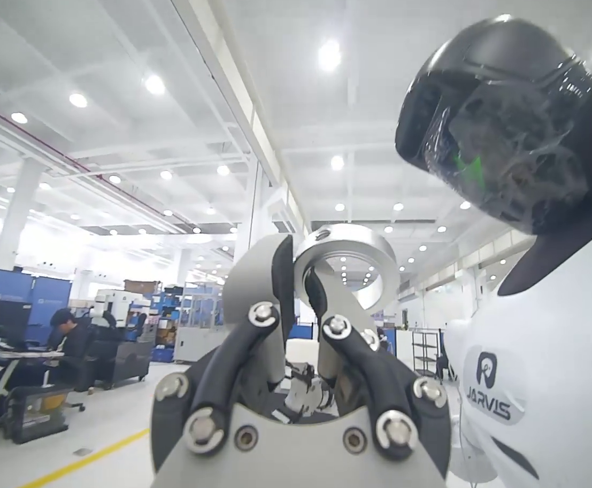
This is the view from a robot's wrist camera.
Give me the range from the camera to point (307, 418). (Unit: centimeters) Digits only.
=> 45.8
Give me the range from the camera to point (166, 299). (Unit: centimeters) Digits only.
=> 608.2
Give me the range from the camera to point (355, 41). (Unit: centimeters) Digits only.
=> 302.7
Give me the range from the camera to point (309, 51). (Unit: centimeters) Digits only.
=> 317.1
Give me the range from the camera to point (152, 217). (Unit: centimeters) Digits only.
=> 684.2
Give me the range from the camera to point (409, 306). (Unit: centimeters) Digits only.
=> 718.9
